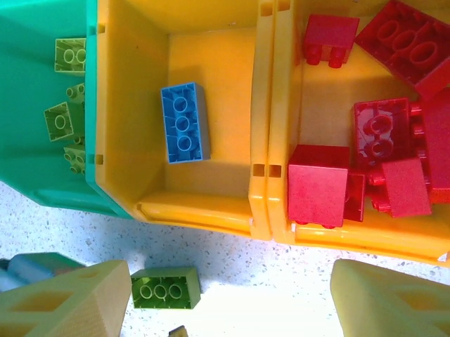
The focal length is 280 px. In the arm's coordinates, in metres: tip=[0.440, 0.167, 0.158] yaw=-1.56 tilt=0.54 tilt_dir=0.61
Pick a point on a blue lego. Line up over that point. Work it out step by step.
Blue lego: at (183, 100)
Going straight down, the gripper lands at: (272, 222)
Error right in the picture ≈ -0.080 m
Error up in the picture ≈ 0.092 m
Picture right, in the arm's axes = (cos(yaw), sin(yaw)) = (cos(-1.56), sin(-1.56)) = (0.011, -1.000)
Picture up, in the arm's axes = (-sin(yaw), cos(yaw)) = (1.000, 0.011)
Move = error right × picture right + error up × picture up = -0.080 × (0.011, -1.000) + 0.092 × (1.000, 0.011) = (0.091, 0.081) m
Goal = tip + move = (0.440, 0.167) + (0.091, 0.081) = (0.531, 0.248) m
Length of the move = √(0.091² + 0.081²) = 0.122 m
Lined up before moving (within 0.02 m)? 0.122 ≥ 0.02, so no
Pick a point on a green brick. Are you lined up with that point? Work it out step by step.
Green brick: at (158, 288)
Going straight down, the gripper lands at: (272, 222)
Error right in the picture ≈ -0.114 m
Error up in the picture ≈ -0.078 m
Picture right, in the arm's axes = (cos(yaw), sin(yaw)) = (cos(-1.56), sin(-1.56)) = (0.011, -1.000)
Picture up, in the arm's axes = (-sin(yaw), cos(yaw)) = (1.000, 0.011)
Move = error right × picture right + error up × picture up = -0.114 × (0.011, -1.000) + (-0.078) × (1.000, 0.011) = (-0.079, 0.113) m
Goal = tip + move = (0.440, 0.167) + (-0.079, 0.113) = (0.361, 0.280) m
Length of the move = √((-0.079)² + 0.113²) = 0.138 m
Lined up (within 0.02 m)? 0.138 ≥ 0.02, so no
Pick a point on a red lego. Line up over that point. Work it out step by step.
Red lego: at (330, 34)
Going straight down, the gripper lands at: (272, 222)
Error right in the picture ≈ 0.035 m
Error up in the picture ≈ 0.122 m
Picture right, in the arm's axes = (cos(yaw), sin(yaw)) = (cos(-1.56), sin(-1.56)) = (0.011, -1.000)
Picture up, in the arm's axes = (-sin(yaw), cos(yaw)) = (1.000, 0.011)
Move = error right × picture right + error up × picture up = 0.035 × (0.011, -1.000) + 0.122 × (1.000, 0.011) = (0.122, -0.034) m
Goal = tip + move = (0.440, 0.167) + (0.122, -0.034) = (0.562, 0.133) m
Length of the move = √(0.122² + (-0.034)²) = 0.127 m
Lined up before moving (within 0.02 m)? 0.127 ≥ 0.02, so no
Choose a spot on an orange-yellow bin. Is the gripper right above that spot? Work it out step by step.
Orange-yellow bin: at (158, 43)
Going straight down, the gripper lands at: (272, 222)
Error right in the picture ≈ -0.102 m
Error up in the picture ≈ 0.141 m
Picture right, in the arm's axes = (cos(yaw), sin(yaw)) = (cos(-1.56), sin(-1.56)) = (0.011, -1.000)
Picture up, in the arm's axes = (-sin(yaw), cos(yaw)) = (1.000, 0.011)
Move = error right × picture right + error up × picture up = -0.102 × (0.011, -1.000) + 0.141 × (1.000, 0.011) = (0.140, 0.104) m
Goal = tip + move = (0.440, 0.167) + (0.140, 0.104) = (0.580, 0.271) m
Length of the move = √(0.140² + 0.104²) = 0.174 m
Lined up (within 0.02 m)? 0.174 ≥ 0.02, so no
